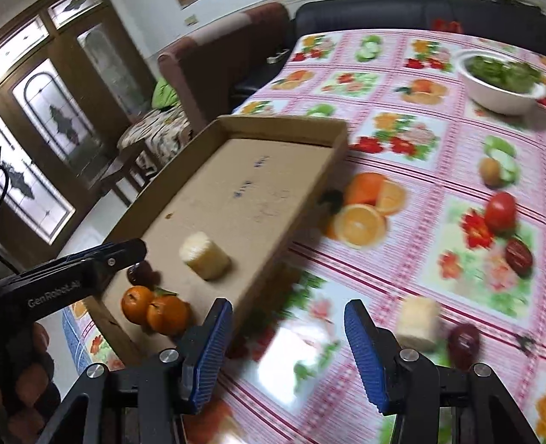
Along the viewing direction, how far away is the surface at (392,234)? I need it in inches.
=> 8 in.
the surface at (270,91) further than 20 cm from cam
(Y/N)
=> Y.
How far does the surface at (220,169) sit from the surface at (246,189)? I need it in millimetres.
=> 68 mm.
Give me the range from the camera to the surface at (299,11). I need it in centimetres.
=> 127 cm.
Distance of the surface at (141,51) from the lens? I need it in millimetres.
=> 2451 mm.
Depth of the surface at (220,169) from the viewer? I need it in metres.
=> 0.33 m.
